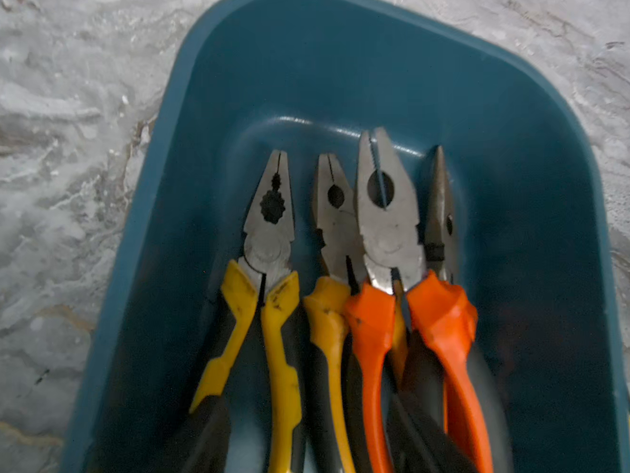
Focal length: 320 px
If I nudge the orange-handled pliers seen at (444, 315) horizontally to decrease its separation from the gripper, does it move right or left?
left
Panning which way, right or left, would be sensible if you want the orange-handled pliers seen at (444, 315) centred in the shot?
right
